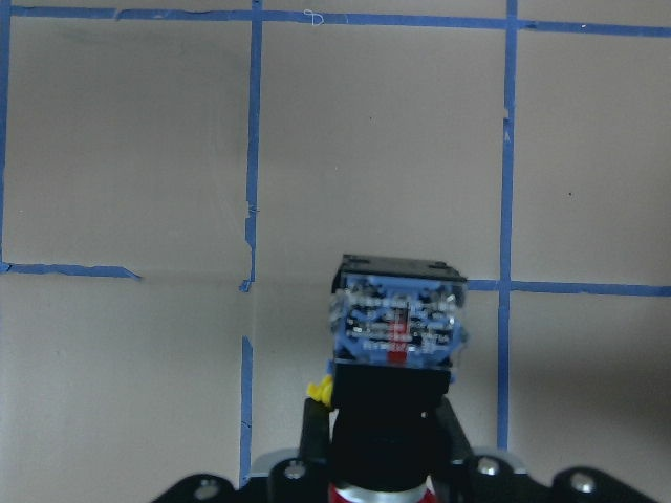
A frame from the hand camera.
the point at column 184, row 168 range from camera = 458 mm
the point at column 242, row 463 distance to camera = 457 mm
which farther the point at column 527, row 483 vs the point at column 200, row 102 = The point at column 200, row 102
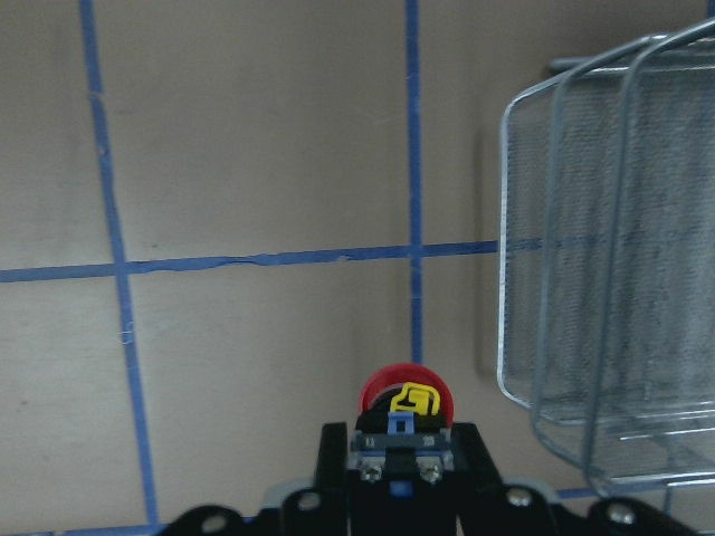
the point at column 422, row 184 range from camera = 420 mm
the point at column 83, row 27 distance to camera = 381 mm
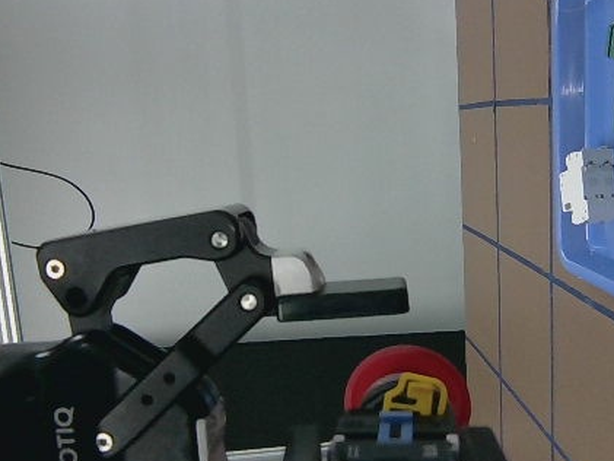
the point at column 429, row 29 range from camera = 2341 mm
the point at column 299, row 304 distance to camera = 195 mm
